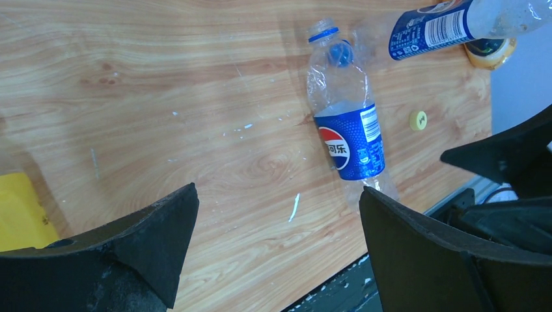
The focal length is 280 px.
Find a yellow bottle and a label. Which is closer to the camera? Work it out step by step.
Yellow bottle: at (27, 231), depth ≈ 15.7 cm
Label: at (349, 130), depth ≈ 28.9 cm
Depths: 15.7 < 28.9
Closer: yellow bottle
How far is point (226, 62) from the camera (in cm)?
25.9
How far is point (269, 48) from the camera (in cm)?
28.4
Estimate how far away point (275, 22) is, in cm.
28.5
